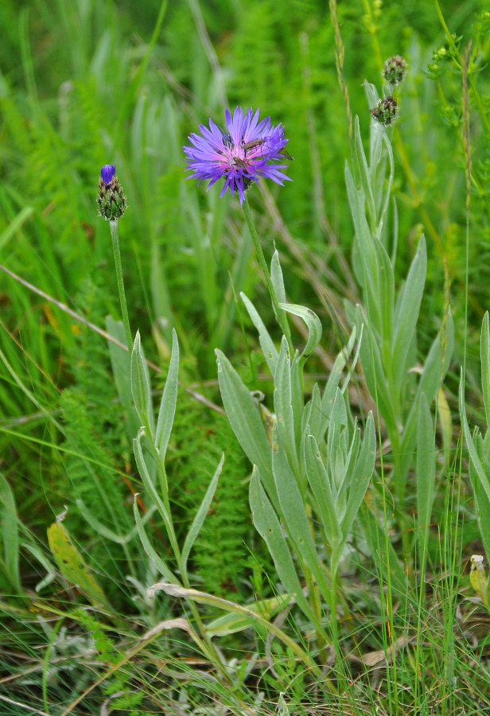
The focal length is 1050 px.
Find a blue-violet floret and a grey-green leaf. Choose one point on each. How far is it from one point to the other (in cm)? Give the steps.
Blue-violet floret: at (238, 152), depth ≈ 47.3 cm
Grey-green leaf: at (168, 402), depth ≈ 50.6 cm
Difference in the image plane ≈ 11.9 cm
Depth difference = 50.6 - 47.3 = 3.3 cm
Distance = sqrt(difference in the image plane^2 + depth difference^2) = sqrt(11.9^2 + 3.3^2) = 12.3 cm
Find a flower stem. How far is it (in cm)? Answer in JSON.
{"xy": [267, 274], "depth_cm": 47.3}
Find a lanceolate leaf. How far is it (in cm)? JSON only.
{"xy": [275, 540], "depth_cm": 50.8}
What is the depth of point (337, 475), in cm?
50.5
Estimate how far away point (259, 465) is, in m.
0.524
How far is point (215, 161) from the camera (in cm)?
47.9
